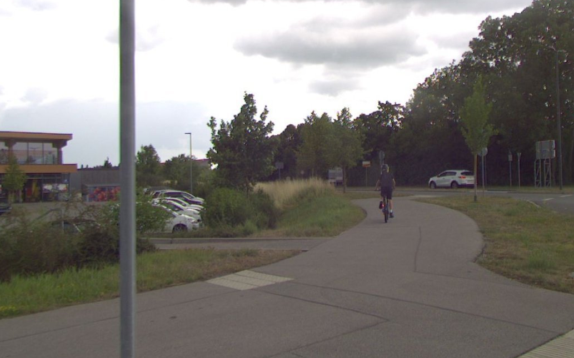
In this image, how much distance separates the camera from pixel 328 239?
11669mm

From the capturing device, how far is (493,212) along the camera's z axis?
16.6m

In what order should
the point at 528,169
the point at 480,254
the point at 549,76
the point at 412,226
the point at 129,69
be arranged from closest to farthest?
the point at 129,69 < the point at 480,254 < the point at 412,226 < the point at 549,76 < the point at 528,169

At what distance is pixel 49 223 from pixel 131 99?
931 cm

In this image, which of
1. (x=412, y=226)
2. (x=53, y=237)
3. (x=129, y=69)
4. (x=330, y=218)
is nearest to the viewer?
(x=129, y=69)

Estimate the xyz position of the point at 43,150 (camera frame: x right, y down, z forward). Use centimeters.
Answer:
(-3053, -346, 6994)

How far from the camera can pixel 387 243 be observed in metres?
10.5

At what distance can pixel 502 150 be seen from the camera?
173ft

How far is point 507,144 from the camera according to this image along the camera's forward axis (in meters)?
50.3

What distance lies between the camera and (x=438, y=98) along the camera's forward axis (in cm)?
6456

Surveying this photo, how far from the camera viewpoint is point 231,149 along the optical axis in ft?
80.5

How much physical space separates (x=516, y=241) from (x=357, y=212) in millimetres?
8692

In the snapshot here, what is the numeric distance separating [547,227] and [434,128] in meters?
47.3

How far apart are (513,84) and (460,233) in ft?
145

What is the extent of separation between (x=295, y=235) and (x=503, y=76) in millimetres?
38437

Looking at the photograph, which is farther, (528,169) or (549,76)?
(528,169)

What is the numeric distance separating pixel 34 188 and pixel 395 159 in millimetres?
44221

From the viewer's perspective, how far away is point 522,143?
45763 millimetres

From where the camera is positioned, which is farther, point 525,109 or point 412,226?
point 525,109

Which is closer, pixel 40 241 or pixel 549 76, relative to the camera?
pixel 40 241

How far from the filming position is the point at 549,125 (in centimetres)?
4472

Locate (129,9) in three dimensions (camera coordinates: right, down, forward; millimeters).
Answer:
(-618, -643, 2163)

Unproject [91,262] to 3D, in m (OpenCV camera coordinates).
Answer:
(-3.65, 1.49, 10.47)
